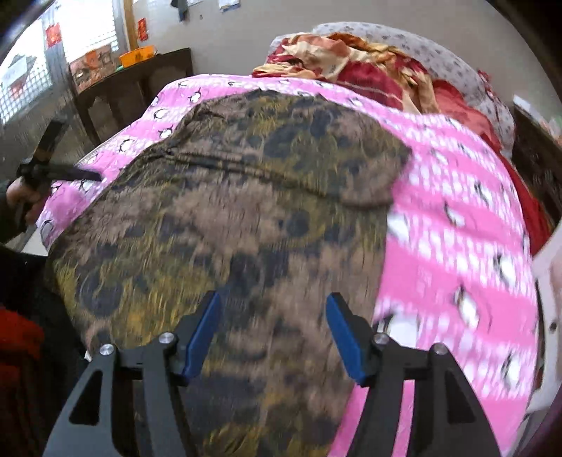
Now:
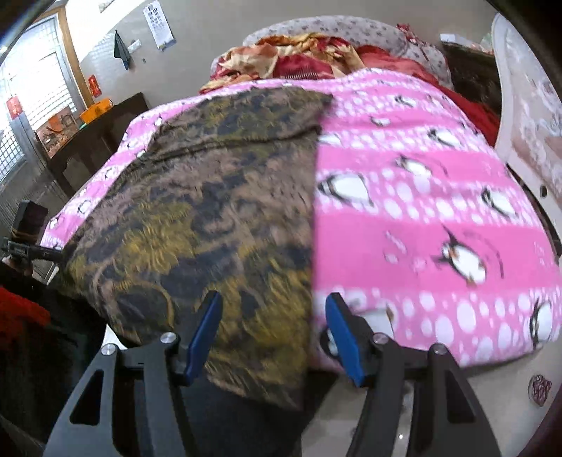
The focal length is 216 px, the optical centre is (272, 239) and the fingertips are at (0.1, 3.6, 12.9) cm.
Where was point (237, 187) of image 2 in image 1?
[276, 281]
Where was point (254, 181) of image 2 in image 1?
[300, 279]
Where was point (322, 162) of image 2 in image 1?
[386, 278]
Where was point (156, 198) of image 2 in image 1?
[168, 236]
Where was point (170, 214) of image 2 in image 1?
[184, 286]
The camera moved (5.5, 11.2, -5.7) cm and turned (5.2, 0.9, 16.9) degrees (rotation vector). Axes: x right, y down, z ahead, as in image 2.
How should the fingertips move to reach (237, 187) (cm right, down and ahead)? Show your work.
Match in image 1: (276, 281)
Lens distortion: small
Corrected for the turn = (276, 281) rotated by (-5.2, -0.9, -16.9) degrees = (288, 299)
Parallax in y = 299 − 187 = 112 px
Pixels from centre = 299 − 239 = 60 px
Depth = (focal length × move down − pixels from centre × move ahead) / parallax = (216 × 11.2 − 60 × (-5.7)) / 112 = (2419.2 − (-342)) / 112 = 2761.2 / 112 = 24.7 cm
Right of the camera ≈ -4.1 cm
Down from the camera ≈ -6.2 cm
From the fingertips = (right, down, depth) − fingertips = (-4.1, -6.2, 24.7) − (0.1, 3.6, 12.9) = (-4.2, -9.8, 11.8) cm
Would closing now pinch that exact spot? no
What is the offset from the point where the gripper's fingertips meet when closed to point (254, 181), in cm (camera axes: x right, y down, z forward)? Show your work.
Match in image 1: (300, 279)
Lens distortion: small
Corrected for the turn = (300, 279) rotated by (-5.2, -0.9, -16.9) degrees = (311, 290)
Parallax in y = 290 − 181 = 109 px
Pixels from centre = 290 − 239 = 51 px
Depth = (focal length × move down − pixels from centre × move ahead) / parallax = (216 × 11.2 − 51 × (-5.7)) / 109 = (2419.2 − (-290.7)) / 109 = 2709.9 / 109 = 24.9 cm
Right of the camera ≈ -2.1 cm
Down from the camera ≈ -7.0 cm
From the fingertips = (right, down, depth) − fingertips = (-2.1, -7.0, 24.9) − (0.1, 3.6, 12.9) = (-2.2, -10.6, 12.0) cm
Would closing now pinch that exact spot? no
